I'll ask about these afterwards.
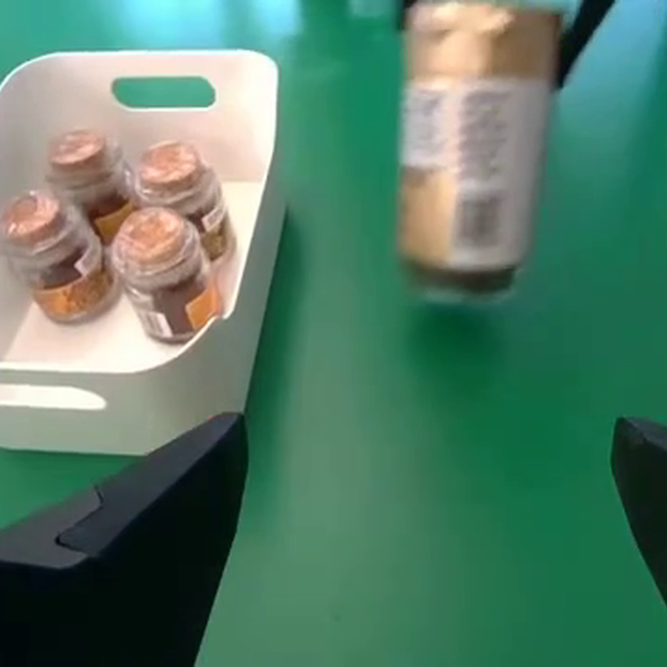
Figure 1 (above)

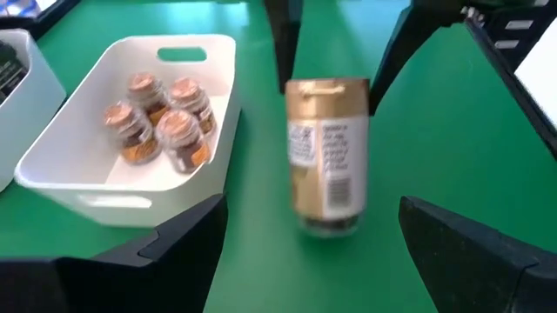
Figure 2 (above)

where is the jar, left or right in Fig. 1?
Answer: right
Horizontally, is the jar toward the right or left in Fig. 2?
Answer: left
